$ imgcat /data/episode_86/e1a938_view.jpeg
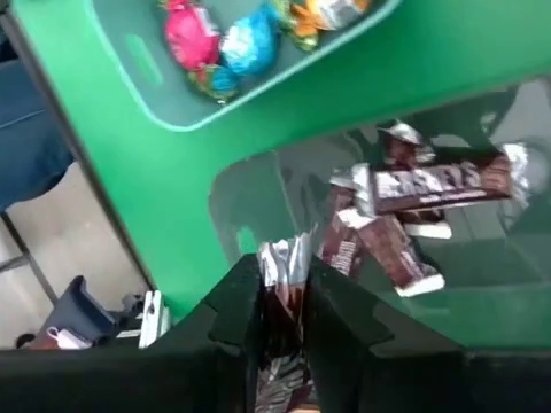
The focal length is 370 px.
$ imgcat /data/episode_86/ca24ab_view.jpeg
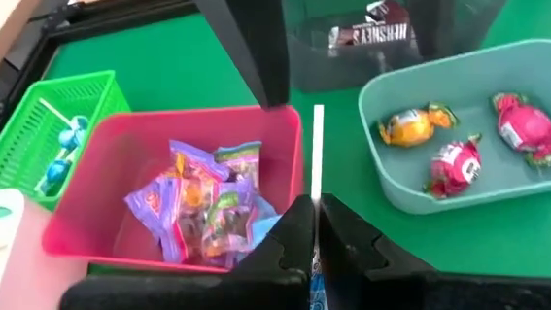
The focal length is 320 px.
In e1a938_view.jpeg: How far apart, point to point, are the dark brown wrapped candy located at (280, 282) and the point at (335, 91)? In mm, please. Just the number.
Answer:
168
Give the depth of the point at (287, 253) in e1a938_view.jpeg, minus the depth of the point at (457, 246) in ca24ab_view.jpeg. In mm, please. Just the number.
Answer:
-131
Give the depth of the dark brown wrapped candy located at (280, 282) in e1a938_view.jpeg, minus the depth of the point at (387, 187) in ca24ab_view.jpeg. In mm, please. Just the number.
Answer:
-127
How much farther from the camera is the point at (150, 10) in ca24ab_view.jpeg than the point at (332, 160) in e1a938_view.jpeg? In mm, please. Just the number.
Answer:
224
